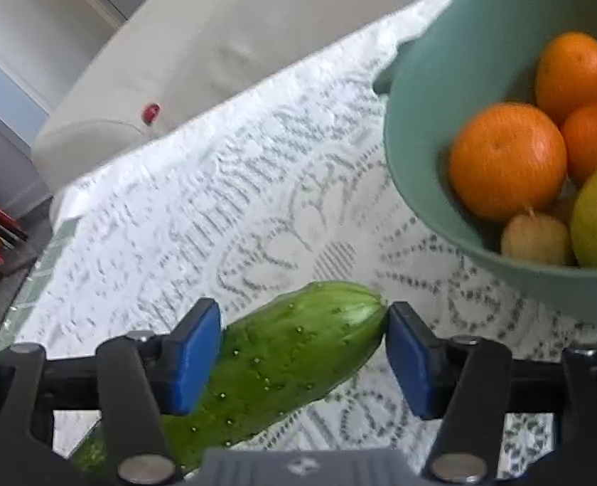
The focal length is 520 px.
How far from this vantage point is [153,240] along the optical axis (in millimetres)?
478

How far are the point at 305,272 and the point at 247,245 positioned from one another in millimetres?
73

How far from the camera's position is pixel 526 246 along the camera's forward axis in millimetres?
172

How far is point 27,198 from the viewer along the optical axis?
98.96 inches

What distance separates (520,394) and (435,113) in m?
0.153

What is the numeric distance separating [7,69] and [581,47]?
2624mm

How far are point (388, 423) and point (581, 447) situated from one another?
0.538 ft

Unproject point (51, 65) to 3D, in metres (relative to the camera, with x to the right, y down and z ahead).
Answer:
(-1.286, -0.892, 2.441)

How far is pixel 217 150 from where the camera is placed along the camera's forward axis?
20.19 inches

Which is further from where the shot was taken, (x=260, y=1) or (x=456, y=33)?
(x=260, y=1)

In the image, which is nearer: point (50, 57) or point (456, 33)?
point (456, 33)

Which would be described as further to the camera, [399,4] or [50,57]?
[50,57]

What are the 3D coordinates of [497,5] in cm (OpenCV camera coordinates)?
(9.4, -11.0, 22.2)

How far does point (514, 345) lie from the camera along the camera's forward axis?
0.199 m

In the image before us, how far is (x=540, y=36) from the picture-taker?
0.751ft

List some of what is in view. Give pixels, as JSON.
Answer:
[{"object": "green bowl", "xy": [540, 265]}]

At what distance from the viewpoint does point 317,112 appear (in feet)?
1.400

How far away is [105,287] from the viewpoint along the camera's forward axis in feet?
1.612
